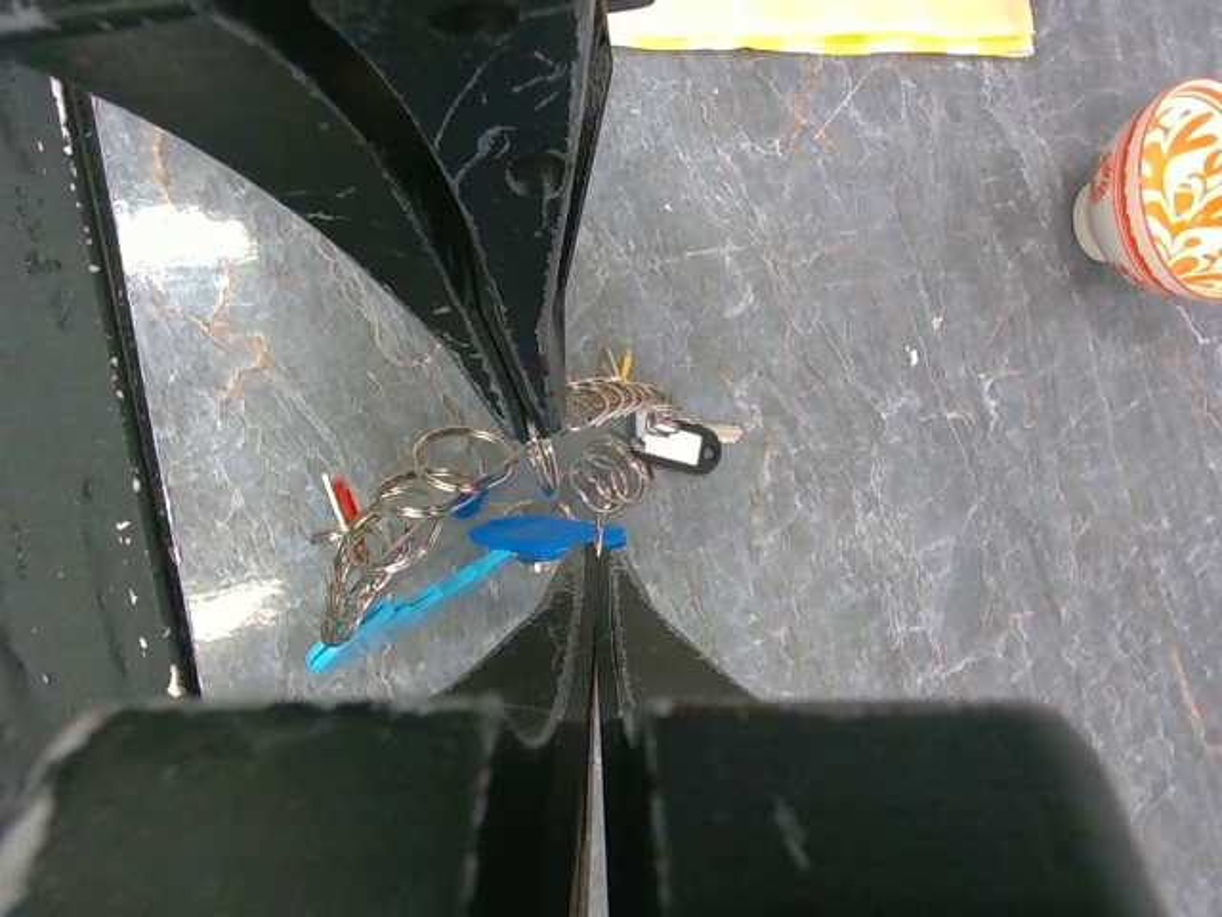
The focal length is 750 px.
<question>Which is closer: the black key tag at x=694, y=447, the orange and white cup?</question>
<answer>The black key tag.</answer>
